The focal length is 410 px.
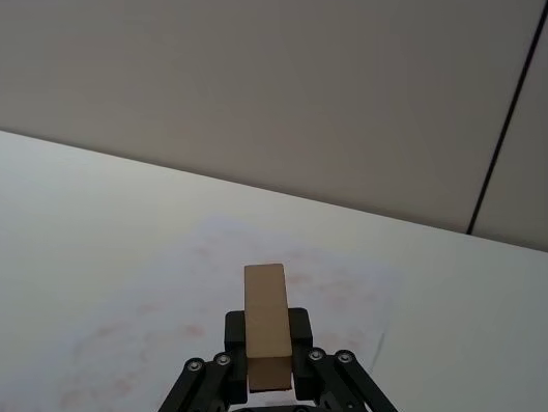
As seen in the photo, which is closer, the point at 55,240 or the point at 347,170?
the point at 55,240

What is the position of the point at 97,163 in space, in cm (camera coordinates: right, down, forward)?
(-23.1, -5.6, 52.5)

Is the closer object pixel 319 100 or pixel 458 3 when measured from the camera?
pixel 458 3

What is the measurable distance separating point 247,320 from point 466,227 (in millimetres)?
336

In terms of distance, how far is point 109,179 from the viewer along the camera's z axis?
1.615 ft

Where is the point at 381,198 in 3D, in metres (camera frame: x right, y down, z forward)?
(0.116, -0.008, 0.447)

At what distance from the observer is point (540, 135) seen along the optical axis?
364mm

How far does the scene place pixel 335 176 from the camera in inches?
17.89

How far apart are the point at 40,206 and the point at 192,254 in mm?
195

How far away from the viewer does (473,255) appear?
39.5 centimetres

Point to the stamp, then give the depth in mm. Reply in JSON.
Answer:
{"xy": [264, 316], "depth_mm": 168}

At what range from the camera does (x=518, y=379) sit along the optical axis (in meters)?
0.285

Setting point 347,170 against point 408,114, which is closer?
point 408,114

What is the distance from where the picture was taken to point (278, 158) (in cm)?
46.8

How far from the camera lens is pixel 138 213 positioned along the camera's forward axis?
17.10 inches

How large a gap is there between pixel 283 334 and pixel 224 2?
0.351 meters

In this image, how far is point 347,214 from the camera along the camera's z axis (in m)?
0.449

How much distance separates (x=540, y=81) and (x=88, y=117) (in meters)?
0.505
